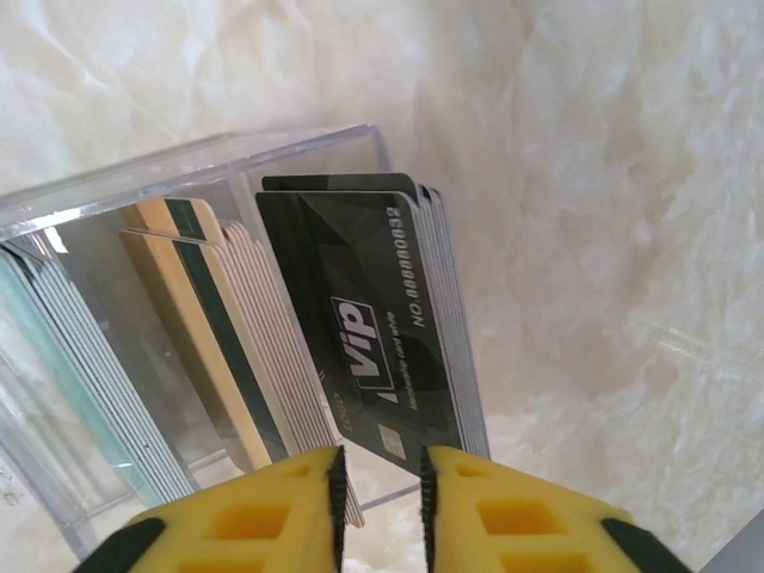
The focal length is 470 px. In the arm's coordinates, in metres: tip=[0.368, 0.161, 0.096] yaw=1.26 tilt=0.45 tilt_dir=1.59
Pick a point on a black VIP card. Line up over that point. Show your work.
Black VIP card: at (370, 322)
Where the gripper would land: (314, 368)
Gap right in the image ≈ 0.008 m
Gap up in the image ≈ 0.020 m
Image right, in the arm's axes = (cos(yaw), sin(yaw)) = (cos(1.26), sin(1.26)) = (0.306, 0.952)
Image up, in the arm's axes = (-sin(yaw), cos(yaw)) = (-0.952, 0.306)
Move = gap right · image right + gap up · image up = 0.008 · (0.306, 0.952) + 0.020 · (-0.952, 0.306) = (-0.017, 0.014) m
Goal = tip + move = (0.368, 0.161) + (-0.017, 0.014) = (0.351, 0.175) m
Distance to move = √((-0.017)² + 0.014²) = 0.022 m
Lined up already (within 0.02 m)? 0.022 ≥ 0.02, so no
